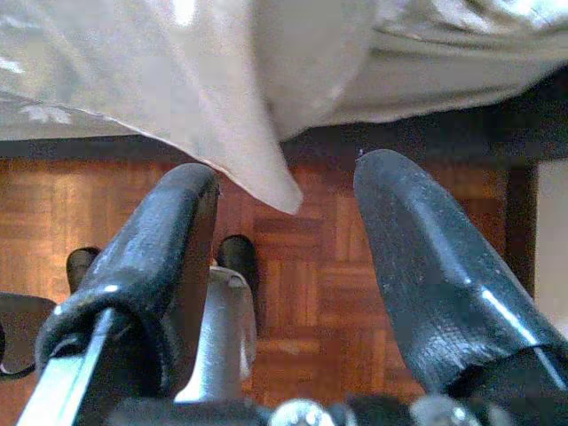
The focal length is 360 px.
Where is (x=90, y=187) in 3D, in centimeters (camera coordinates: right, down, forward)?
(-37.0, -4.0, 68.5)

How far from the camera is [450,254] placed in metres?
0.059

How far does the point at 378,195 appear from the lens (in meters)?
0.083

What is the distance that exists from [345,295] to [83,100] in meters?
0.581

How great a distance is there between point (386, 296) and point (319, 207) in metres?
0.631

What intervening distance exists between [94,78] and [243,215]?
49.8 centimetres

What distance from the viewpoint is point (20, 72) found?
0.772 feet

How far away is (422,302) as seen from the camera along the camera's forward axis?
0.207ft

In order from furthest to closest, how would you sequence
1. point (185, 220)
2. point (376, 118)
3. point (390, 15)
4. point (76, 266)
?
point (76, 266) → point (376, 118) → point (390, 15) → point (185, 220)

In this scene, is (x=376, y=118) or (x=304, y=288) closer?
(x=376, y=118)

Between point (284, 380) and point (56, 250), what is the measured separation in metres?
0.513

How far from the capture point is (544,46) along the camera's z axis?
0.240 m

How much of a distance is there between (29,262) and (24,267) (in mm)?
15

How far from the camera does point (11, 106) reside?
0.318m

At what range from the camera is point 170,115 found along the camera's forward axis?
0.769ft

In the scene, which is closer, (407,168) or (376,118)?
(407,168)

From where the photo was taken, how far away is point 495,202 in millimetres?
733

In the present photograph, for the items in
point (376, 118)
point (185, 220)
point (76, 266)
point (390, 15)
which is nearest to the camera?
point (185, 220)

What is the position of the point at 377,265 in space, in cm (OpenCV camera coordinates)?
(2.2, 1.3, 8.4)

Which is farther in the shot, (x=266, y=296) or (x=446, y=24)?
(x=266, y=296)

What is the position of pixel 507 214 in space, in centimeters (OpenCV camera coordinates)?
(46.5, 1.2, 73.5)

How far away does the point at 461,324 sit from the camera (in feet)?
0.185

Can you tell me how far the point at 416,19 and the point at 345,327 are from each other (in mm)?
601
